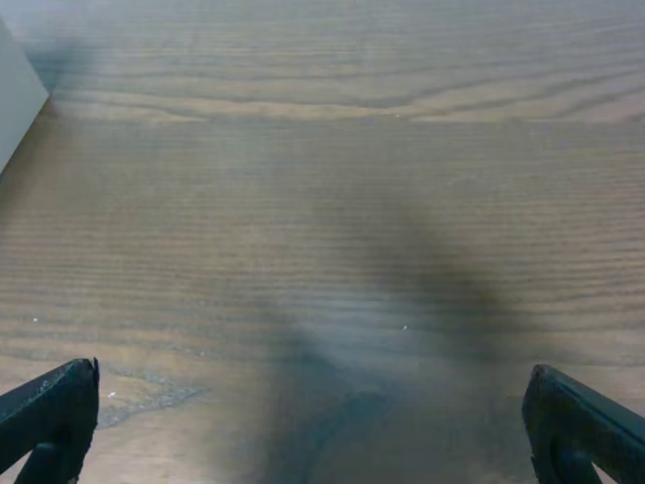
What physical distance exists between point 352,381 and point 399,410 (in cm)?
2.4

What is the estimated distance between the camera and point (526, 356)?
0.204 metres

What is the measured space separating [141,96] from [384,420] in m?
0.272

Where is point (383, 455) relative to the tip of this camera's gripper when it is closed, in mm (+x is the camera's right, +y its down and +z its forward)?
(28, 54, 86)

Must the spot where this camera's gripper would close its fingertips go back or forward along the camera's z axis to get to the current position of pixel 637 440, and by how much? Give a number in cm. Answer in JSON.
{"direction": "back", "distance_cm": 2.8}

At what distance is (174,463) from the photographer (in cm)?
17.9

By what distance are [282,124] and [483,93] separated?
14.3 cm

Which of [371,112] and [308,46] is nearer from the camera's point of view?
[371,112]

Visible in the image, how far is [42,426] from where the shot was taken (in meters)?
0.074

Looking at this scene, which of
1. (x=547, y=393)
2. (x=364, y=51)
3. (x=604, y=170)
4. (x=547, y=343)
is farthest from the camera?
(x=364, y=51)

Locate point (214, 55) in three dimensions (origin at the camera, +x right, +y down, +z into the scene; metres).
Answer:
(-0.085, -0.147, 0.339)

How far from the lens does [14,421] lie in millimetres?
67

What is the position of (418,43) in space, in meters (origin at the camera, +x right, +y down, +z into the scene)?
(0.076, -0.157, 0.345)

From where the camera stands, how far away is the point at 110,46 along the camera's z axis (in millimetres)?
349

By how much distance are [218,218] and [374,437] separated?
0.142 meters

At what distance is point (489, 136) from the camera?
28.5 centimetres

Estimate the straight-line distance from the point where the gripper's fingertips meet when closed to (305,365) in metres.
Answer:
0.110

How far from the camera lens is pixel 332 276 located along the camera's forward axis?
0.747 feet

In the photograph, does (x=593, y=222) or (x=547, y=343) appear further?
(x=593, y=222)

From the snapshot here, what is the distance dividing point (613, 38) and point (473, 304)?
0.909 feet

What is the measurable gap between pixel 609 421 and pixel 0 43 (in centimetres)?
34.4

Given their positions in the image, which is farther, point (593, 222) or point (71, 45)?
point (71, 45)

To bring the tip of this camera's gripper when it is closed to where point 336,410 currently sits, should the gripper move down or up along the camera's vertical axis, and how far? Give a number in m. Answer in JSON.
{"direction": "down", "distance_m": 0.039}

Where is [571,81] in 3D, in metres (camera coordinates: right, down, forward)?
(0.179, -0.116, 0.317)

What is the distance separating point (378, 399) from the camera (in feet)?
0.633

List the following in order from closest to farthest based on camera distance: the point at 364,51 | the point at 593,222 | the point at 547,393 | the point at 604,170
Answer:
the point at 547,393 < the point at 593,222 < the point at 604,170 < the point at 364,51

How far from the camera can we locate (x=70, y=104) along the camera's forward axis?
308 millimetres
